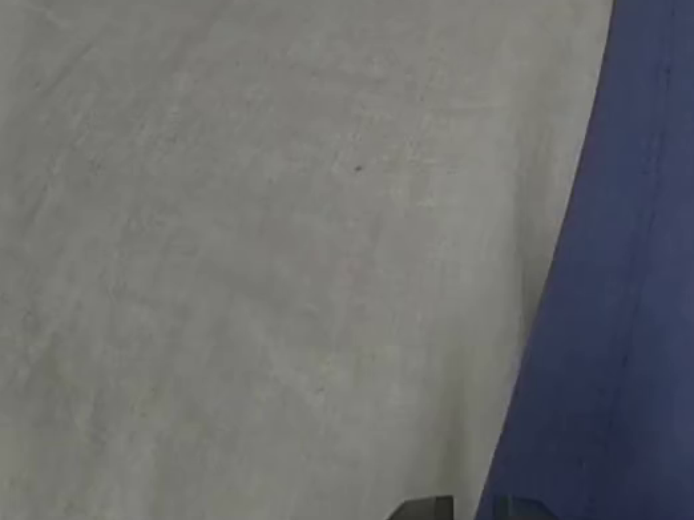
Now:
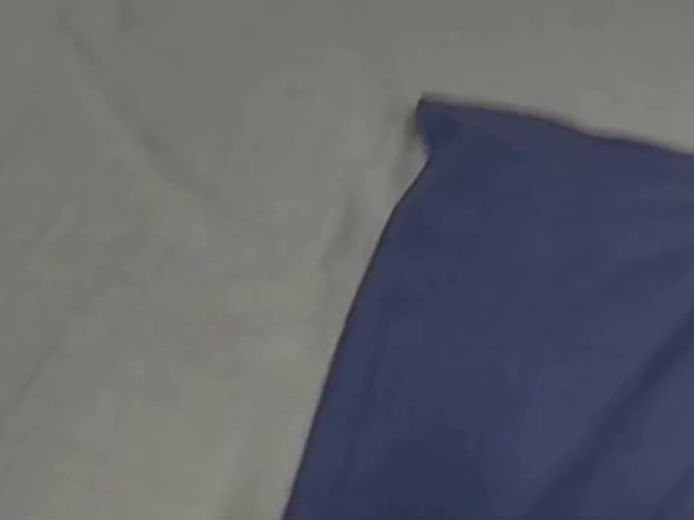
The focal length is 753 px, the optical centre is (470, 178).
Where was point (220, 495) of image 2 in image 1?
[502, 102]
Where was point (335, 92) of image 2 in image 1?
out of view
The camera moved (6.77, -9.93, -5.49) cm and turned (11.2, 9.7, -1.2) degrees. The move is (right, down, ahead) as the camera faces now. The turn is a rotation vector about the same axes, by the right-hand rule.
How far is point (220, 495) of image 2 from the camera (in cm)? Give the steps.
Same point in image 1: (502, 102)
Lens distortion: too large to triangulate
Depth by eye ≈ 25.5 cm
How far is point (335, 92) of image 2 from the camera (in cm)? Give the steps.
Same point in image 1: out of view, so can't triangulate
Depth by eye ≈ 51.3 cm
